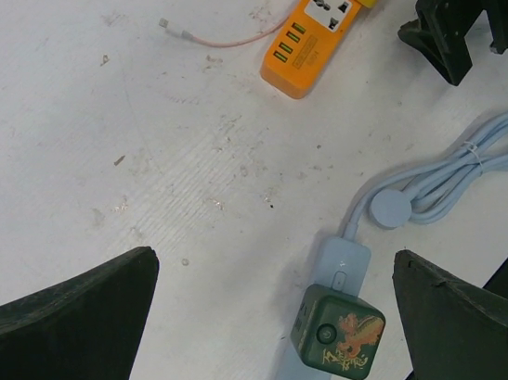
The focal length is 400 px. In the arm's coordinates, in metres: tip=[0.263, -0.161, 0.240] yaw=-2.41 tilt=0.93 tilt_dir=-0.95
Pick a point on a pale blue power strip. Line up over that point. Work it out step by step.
Pale blue power strip: at (436, 182)
Spot straight below the gripper: (247, 236)
Offset right in the image: about 0.177 m
Offset up in the image: about 0.053 m
Image right, in the arm's axes = (cos(yaw), sin(yaw)) = (cos(-2.41), sin(-2.41)) = (-0.744, -0.668)
Image up, in the arm's axes = (-sin(yaw), cos(yaw)) = (0.668, -0.744)
Move = offset right * image right + offset up * image up = 0.177 * (-0.744, -0.668) + 0.053 * (0.668, -0.744) = (-0.096, -0.158) m
Goal = tip + move = (0.263, -0.161) + (-0.096, -0.158) = (0.167, -0.319) m
Distance to move = sqrt((-0.096)^2 + (-0.158)^2) = 0.185 m
Already lined up (within 0.02 m)? 0.185 >= 0.02, so no
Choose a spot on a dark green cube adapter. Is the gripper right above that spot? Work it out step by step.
Dark green cube adapter: at (337, 328)
Spot straight below the gripper: (247, 236)
Offset right in the image: about 0.064 m
Offset up in the image: about -0.066 m
Image right, in the arm's axes = (cos(yaw), sin(yaw)) = (cos(-2.41), sin(-2.41)) = (-0.744, -0.668)
Image up, in the arm's axes = (-sin(yaw), cos(yaw)) = (0.668, -0.744)
Move = offset right * image right + offset up * image up = 0.064 * (-0.744, -0.668) + (-0.066) * (0.668, -0.744) = (-0.092, 0.006) m
Goal = tip + move = (0.263, -0.161) + (-0.092, 0.006) = (0.171, -0.155) m
Distance to move = sqrt((-0.092)^2 + 0.006^2) = 0.092 m
Lined up (within 0.02 m)? 0.092 >= 0.02, so no
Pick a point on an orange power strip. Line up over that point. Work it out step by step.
Orange power strip: at (313, 31)
Spot straight below the gripper: (247, 236)
Offset right in the image: about 0.054 m
Offset up in the image: about 0.184 m
Image right, in the arm's axes = (cos(yaw), sin(yaw)) = (cos(-2.41), sin(-2.41)) = (-0.744, -0.668)
Image up, in the arm's axes = (-sin(yaw), cos(yaw)) = (0.668, -0.744)
Move = offset right * image right + offset up * image up = 0.054 * (-0.744, -0.668) + 0.184 * (0.668, -0.744) = (0.083, -0.173) m
Goal = tip + move = (0.263, -0.161) + (0.083, -0.173) = (0.346, -0.334) m
Distance to move = sqrt(0.083^2 + (-0.173)^2) = 0.192 m
Already lined up (within 0.02 m)? 0.192 >= 0.02, so no
